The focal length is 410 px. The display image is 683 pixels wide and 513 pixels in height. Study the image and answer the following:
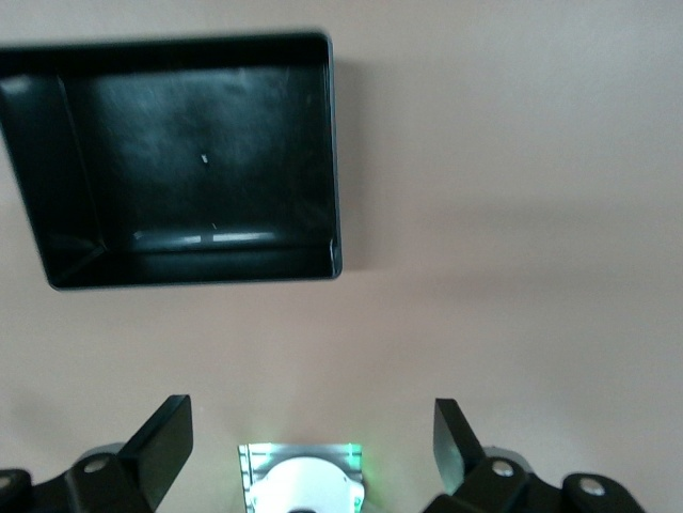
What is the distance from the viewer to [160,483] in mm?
125

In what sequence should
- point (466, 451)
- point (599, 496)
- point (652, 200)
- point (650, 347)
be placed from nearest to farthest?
point (599, 496) < point (466, 451) < point (652, 200) < point (650, 347)

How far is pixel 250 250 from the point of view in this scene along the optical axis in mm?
532

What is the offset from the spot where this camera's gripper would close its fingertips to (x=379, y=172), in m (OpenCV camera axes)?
(0.053, -0.163, 0.337)

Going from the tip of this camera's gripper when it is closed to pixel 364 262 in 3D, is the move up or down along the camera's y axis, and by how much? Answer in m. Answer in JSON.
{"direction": "up", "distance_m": 0.054}

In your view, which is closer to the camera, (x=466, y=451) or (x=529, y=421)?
(x=466, y=451)

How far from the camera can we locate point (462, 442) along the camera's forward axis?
117 mm

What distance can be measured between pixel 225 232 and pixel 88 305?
0.732 feet

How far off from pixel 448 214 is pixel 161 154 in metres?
0.357

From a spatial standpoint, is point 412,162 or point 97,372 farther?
point 97,372

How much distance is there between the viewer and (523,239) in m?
0.530

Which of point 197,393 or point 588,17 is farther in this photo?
point 197,393

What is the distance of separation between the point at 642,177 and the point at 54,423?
2.927 ft

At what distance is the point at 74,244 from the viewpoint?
492mm

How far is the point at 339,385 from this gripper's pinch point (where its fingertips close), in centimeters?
45.8

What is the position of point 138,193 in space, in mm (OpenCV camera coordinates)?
(-255, -79, 508)

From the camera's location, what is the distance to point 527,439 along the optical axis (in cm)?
64.1

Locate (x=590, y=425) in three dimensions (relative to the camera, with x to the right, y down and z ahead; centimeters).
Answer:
(38.1, 25.9, 63.3)

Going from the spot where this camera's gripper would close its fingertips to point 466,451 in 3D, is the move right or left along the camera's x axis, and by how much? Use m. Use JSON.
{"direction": "right", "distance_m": 0.045}

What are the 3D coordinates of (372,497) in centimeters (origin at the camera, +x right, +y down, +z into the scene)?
(4.8, 39.8, 68.3)

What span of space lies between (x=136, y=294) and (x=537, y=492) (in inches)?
22.01

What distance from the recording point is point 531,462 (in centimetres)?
65.7

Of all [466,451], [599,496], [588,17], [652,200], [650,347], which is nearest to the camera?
[599,496]

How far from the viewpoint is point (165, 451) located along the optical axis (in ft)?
0.420

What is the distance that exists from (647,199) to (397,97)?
1.112 ft

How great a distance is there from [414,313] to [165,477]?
1.515ft

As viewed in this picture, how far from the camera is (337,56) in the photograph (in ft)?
1.500
